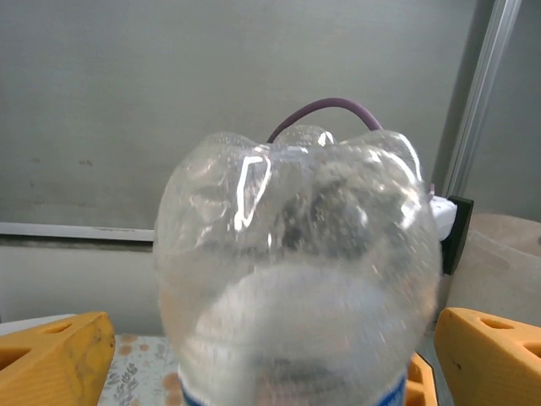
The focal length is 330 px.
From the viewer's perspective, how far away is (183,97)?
27.33 inches

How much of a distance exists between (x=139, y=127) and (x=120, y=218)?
0.220m

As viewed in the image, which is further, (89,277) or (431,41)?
(89,277)

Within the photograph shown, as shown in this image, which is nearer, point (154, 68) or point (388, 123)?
point (154, 68)

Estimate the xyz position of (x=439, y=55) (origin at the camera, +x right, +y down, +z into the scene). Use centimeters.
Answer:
(37.0, -31.7, 70.8)

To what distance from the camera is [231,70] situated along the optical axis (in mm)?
684

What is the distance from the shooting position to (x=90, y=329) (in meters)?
0.084

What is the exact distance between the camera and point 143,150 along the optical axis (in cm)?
72.4

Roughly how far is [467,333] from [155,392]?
67.7 cm

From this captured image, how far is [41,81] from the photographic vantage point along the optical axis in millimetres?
662

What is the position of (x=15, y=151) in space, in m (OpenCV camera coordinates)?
(-0.537, -0.110, 0.704)

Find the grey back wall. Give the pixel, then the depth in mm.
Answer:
[169, 101], 695 mm

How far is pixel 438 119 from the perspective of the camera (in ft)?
2.480

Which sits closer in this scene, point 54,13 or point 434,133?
point 54,13

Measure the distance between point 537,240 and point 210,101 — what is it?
2.825 feet

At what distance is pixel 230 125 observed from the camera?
721 millimetres

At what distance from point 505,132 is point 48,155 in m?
1.037

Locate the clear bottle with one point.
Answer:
[296, 271]

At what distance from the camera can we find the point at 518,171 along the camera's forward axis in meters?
0.817
